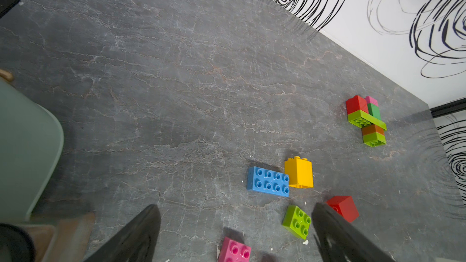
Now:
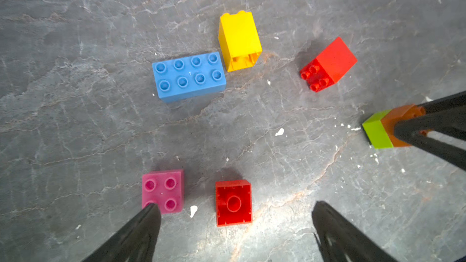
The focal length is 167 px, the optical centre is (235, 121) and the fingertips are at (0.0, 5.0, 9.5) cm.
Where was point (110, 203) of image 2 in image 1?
[193, 250]
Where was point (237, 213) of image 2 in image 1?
out of view
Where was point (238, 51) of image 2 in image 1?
[301, 182]
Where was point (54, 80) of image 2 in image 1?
[194, 147]
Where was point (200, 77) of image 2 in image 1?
[277, 187]
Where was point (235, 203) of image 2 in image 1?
out of view
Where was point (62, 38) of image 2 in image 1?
[207, 125]
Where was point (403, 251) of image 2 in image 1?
out of view
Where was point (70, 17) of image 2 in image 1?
[215, 115]
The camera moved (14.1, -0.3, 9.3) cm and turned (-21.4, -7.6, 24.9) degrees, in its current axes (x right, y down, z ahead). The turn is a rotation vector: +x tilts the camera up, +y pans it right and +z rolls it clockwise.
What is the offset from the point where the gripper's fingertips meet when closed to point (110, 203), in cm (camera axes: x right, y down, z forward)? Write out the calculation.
Same point in image 1: (193, 250)
Lens distortion: small
Without the rotation = (193, 250) rotated by (21.4, 7.6, -24.9) degrees = (256, 171)
Shift in x = 256 − 110 = 146 px
Pixels from centre = 256 − 235 = 21 px
Depth = (focal length × move right − pixels from centre × move ahead) / shift = (167 × 14.1 − 21 × 9.3) / 146 = (2354.7 − 195.3) / 146 = 2159.4 / 146 = 14.8 cm
Right of the camera ≈ -11.2 cm
Down from the camera ≈ 6.8 cm
From the fingertips = (right, down, depth) − fingertips = (-11.2, 6.8, 14.8) − (0.0, 5.0, 9.5) = (-11.2, 1.8, 5.3) cm
Between the fingers? no
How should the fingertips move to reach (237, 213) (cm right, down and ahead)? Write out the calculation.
Same point in image 1: out of view, so can't triangulate
Depth ≈ 14.9 cm
Right of the camera ≈ 0.2 cm
Down from the camera ≈ 7.7 cm
From the fingertips = (right, down, depth) − fingertips = (0.2, 7.7, 14.9) − (0.0, 5.0, 9.5) = (0.2, 2.7, 5.4) cm
Between the fingers? no
